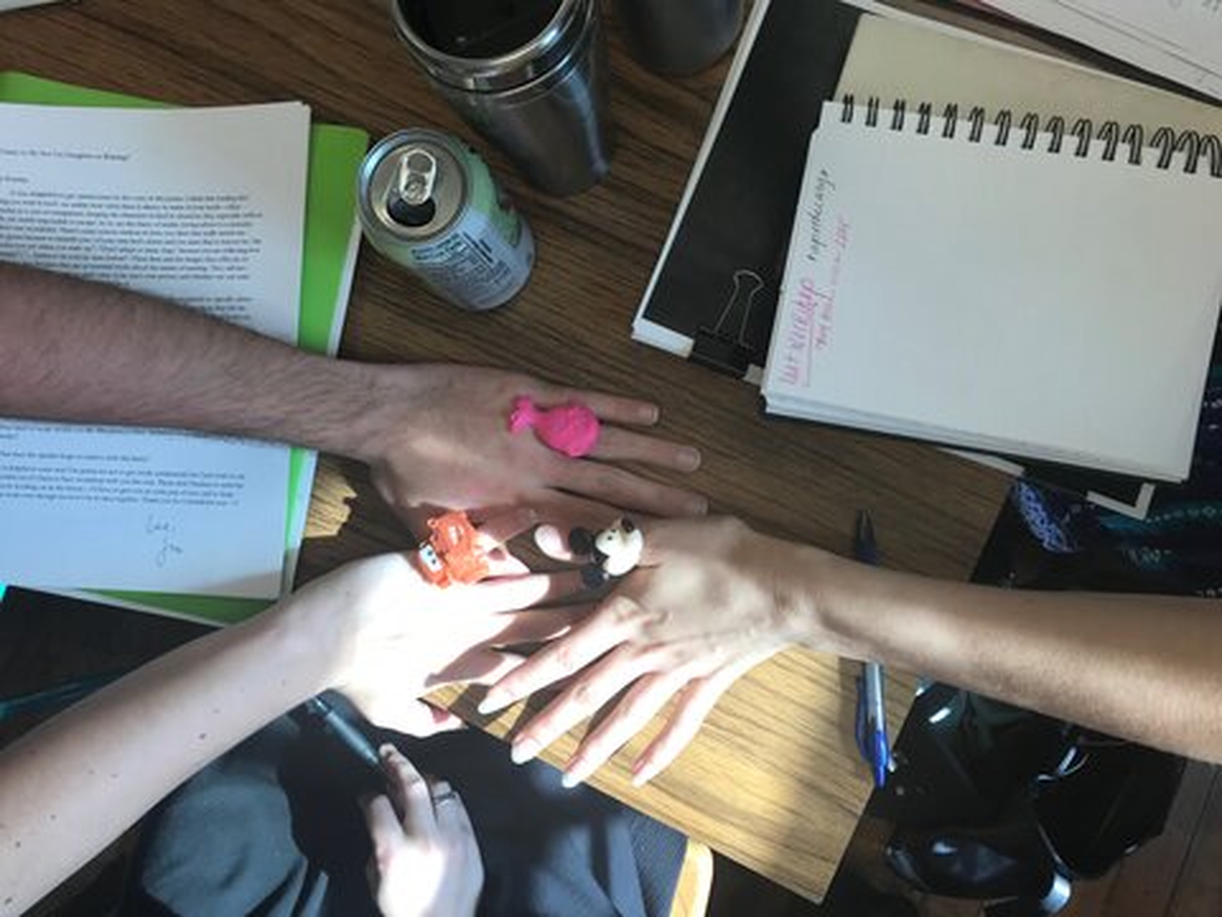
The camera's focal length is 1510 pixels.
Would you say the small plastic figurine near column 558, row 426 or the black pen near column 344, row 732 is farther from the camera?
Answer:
black pen
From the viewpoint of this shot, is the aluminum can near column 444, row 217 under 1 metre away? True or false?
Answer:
True.
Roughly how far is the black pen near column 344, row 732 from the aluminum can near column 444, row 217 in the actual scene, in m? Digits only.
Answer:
0.463
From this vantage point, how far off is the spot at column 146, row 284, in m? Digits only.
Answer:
0.782
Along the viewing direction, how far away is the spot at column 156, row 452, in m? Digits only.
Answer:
0.786
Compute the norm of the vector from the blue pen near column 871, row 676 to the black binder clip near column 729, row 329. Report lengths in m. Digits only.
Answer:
0.181
